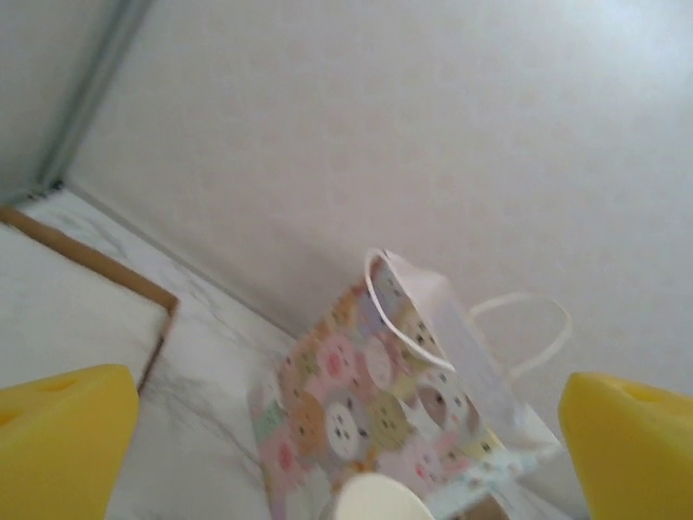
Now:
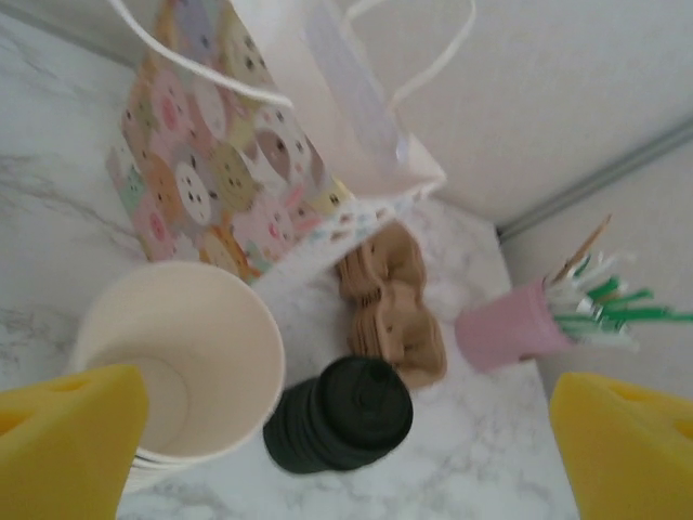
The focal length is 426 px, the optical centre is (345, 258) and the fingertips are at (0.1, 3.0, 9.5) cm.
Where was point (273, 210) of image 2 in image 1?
[423, 452]
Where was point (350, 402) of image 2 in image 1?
out of view
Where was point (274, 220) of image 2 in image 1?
[423, 461]
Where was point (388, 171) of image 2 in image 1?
[505, 434]
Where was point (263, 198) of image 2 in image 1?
[415, 440]
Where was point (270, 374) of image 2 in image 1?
out of view
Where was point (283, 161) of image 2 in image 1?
[440, 412]
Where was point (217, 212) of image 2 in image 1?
[363, 449]
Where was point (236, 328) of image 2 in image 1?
out of view
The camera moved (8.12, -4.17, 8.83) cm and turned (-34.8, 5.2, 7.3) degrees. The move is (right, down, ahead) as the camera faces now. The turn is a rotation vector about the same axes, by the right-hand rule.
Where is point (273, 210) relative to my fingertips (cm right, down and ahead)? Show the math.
Same point in image 1: (423, 452)
Lens distortion: small
With the camera's turn undone = (423, 452) rotated by (34.8, -5.2, -7.3) degrees = (384, 172)
Parallax in x = 384 - 273 = 111 px
Pixels from centre = 384 - 345 = 39 px
Depth = (focal length × move right - pixels from centre × move ahead) / parallax = (426 × 8.12 - 39 × 8.83) / 111 = (3459.12 - 344.37) / 111 = 3114.75 / 111 = 28.1 cm
Right of the camera = (x - centre x) × depth / focal length = (273 - 345) × 28.1 / 426 = -4.7 cm
Down from the camera = (y - centre y) × depth / focal length = (210 - 258) × 28.1 / 426 = -3.2 cm
Offset = (right, down, depth) - fingertips = (-4.7, -3.2, 28.1) - (0.1, 3.0, 9.5) = (-4.8, -6.2, 18.6) cm
Between the fingers? no
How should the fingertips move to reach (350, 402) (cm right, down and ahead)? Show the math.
Same point in image 1: out of view, so can't triangulate
Depth by eye ≈ 34.5 cm
Right of the camera = (x - centre x) × depth / focal length = (350 - 345) × 34.5 / 426 = 0.4 cm
Down from the camera = (y - centre y) × depth / focal length = (402 - 258) × 34.5 / 426 = 11.7 cm
Offset = (right, down, depth) - fingertips = (0.4, 11.7, 34.5) - (0.1, 3.0, 9.5) = (0.3, 8.7, 25.0) cm
Between the fingers? no
